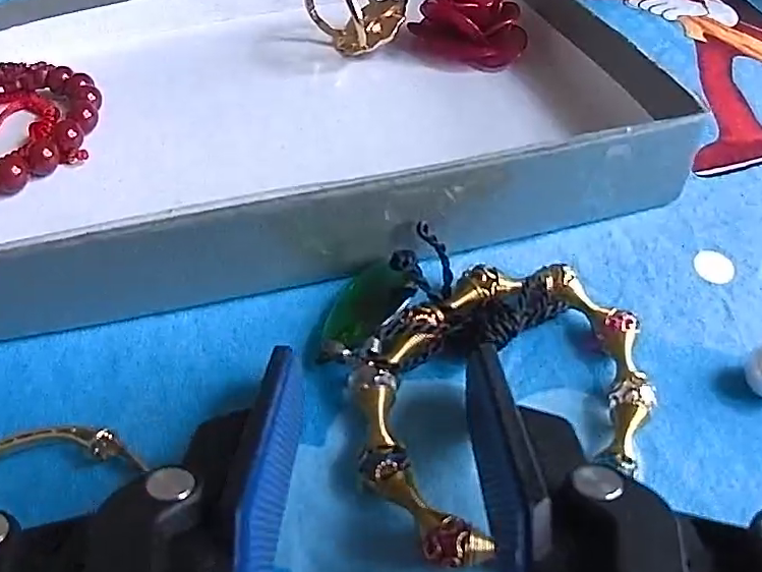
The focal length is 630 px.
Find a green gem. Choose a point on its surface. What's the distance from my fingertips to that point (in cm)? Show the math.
Where the fingertips would meet: at (384, 377), depth: about 13.1 cm
Green gem: at (378, 289), depth: about 14.5 cm
Ahead = object depth - fingertip depth = 14.5 - 13.1 = 1.4 cm
Right of the fingertips: about -0.1 cm
Down from the fingertips: about -1.7 cm
Straight-line distance = sqrt(ahead^2 + right^2 + down^2) = sqrt(1.4^2 + (-0.1)^2 + (-1.7)^2) = 2.2 cm
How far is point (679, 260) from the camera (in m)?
0.160
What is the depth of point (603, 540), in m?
0.067
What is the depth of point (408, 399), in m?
0.130
